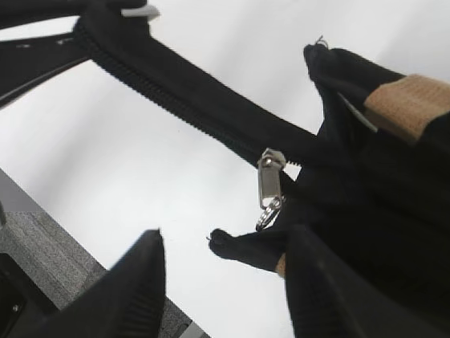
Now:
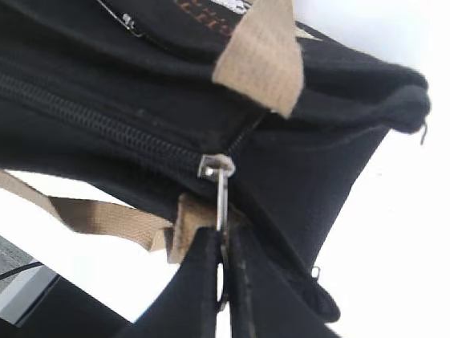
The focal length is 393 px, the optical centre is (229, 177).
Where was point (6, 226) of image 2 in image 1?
[220, 320]
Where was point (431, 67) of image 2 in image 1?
out of view
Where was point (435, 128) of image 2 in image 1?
out of view
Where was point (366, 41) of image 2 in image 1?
out of view
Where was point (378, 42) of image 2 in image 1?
out of view
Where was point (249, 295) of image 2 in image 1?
on the gripper
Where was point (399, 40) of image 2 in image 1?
out of view
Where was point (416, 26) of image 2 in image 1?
out of view
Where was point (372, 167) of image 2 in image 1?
out of view
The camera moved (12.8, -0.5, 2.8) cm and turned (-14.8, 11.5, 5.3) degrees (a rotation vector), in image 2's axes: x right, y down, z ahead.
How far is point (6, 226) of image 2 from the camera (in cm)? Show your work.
Same point in image 1: (220, 320)
Lens distortion: small
Corrected for the turn = (220, 320) rotated by (14.8, -11.5, -5.3) degrees = (151, 218)
Disparity in x = 151 − 6 = 145 px
Pixels from centre = 151 − 229 = -78 px
Depth = (focal length × move right − pixels from centre × move ahead) / disparity = (393 × 12.8 − (-78) × 2.8) / 145 = (5030.4 − (-218.4)) / 145 = 5248.8 / 145 = 36.2 cm
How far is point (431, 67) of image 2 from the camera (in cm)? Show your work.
Same point in image 1: out of view, so can't triangulate
Estimated depth ≈ 26.4 cm
